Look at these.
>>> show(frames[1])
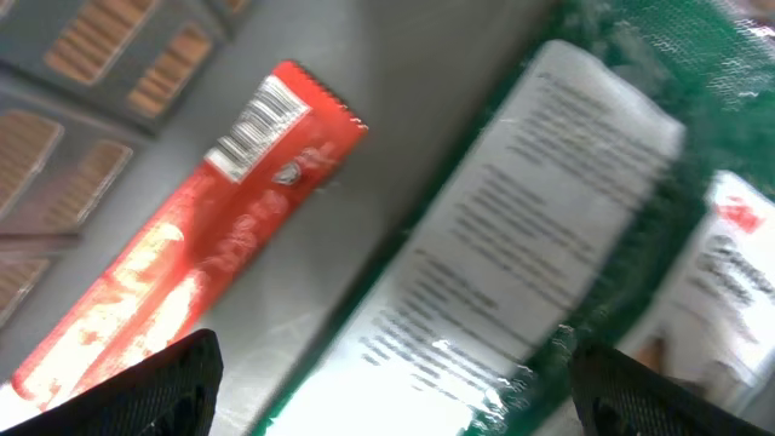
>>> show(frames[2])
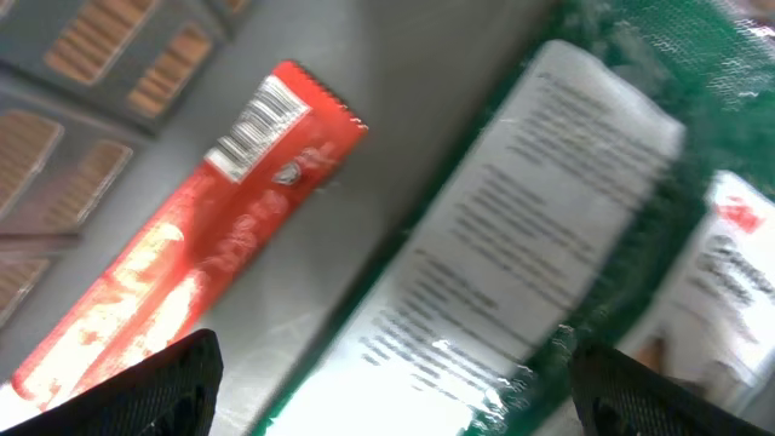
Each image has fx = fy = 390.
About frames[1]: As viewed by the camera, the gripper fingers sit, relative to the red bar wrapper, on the right.
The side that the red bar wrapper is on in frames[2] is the left.
